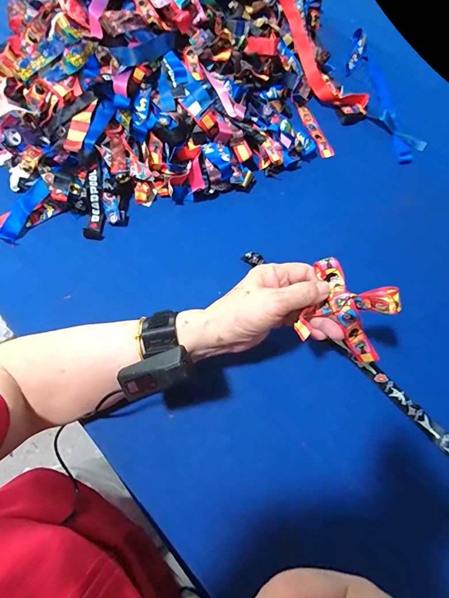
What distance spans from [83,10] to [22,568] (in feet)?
2.10

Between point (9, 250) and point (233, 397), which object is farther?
point (9, 250)

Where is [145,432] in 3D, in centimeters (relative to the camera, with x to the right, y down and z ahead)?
(-9.0, 15.1, 37.1)

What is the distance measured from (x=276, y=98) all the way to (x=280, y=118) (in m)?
0.05

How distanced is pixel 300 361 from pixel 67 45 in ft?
1.72

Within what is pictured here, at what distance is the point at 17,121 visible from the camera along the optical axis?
0.47 metres

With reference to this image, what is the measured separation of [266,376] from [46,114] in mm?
471

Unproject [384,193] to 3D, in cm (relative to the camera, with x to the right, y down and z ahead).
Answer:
(25.9, -17.1, 53.0)

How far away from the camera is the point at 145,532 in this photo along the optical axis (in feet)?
1.37

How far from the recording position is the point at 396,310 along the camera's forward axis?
0.30 meters

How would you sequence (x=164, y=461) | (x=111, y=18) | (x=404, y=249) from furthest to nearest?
(x=404, y=249), (x=111, y=18), (x=164, y=461)

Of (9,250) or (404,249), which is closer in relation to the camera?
(9,250)

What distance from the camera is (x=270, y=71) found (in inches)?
21.04

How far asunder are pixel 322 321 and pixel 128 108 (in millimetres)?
374

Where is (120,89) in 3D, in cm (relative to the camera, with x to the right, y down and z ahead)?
(-13.9, -28.0, 43.8)

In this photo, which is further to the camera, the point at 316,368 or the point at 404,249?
the point at 404,249

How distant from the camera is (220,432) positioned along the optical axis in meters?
0.38

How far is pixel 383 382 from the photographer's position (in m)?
0.39

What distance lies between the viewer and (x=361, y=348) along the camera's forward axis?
34.5 cm

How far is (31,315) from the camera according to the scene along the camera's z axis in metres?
0.45

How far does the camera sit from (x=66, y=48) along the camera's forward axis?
44.6 centimetres

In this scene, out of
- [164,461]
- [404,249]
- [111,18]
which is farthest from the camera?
[404,249]

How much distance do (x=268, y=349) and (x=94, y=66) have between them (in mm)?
456
